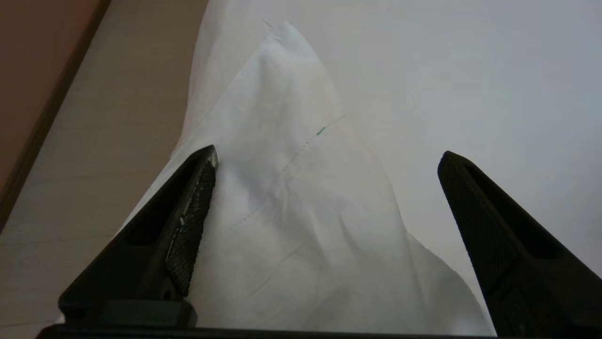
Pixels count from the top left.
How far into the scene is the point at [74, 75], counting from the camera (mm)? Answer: 1151 mm
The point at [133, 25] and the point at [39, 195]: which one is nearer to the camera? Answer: The point at [39, 195]
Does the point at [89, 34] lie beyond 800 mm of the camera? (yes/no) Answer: Yes
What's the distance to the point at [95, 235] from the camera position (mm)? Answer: 798 mm
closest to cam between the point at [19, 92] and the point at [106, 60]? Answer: The point at [19, 92]
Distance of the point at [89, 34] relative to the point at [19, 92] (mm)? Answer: 499 mm
